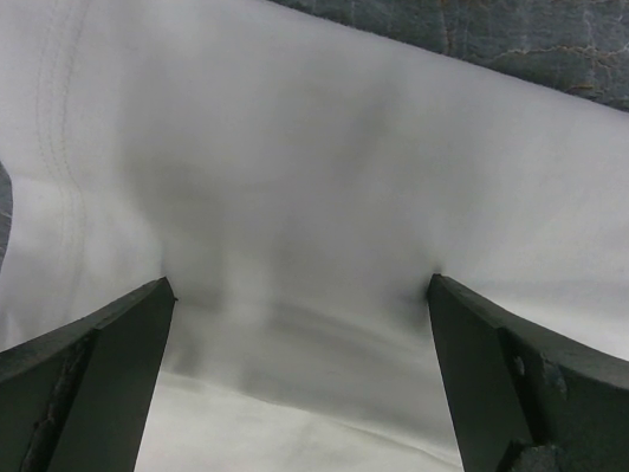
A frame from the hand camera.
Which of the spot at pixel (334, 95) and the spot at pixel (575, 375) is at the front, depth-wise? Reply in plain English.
The spot at pixel (575, 375) is nearer.
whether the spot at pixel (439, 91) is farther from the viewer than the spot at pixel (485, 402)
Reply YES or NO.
YES.
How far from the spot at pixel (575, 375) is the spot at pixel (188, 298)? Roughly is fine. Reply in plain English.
Best guess: 114 millimeters.
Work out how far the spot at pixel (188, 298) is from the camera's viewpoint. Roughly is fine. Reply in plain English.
The camera is 151 millimeters from the spot at pixel (188, 298).
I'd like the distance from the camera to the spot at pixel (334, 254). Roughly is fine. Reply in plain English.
Its depth is about 145 millimeters.
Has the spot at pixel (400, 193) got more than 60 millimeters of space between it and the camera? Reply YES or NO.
YES.
